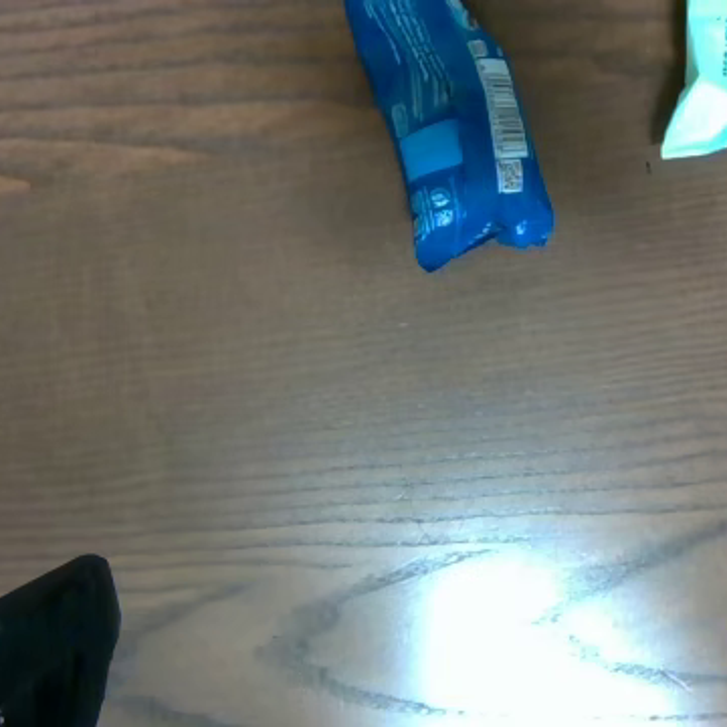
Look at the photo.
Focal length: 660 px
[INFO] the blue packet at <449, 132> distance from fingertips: 18.0 cm
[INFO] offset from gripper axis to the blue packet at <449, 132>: right: 1.0 cm; up: 4.4 cm
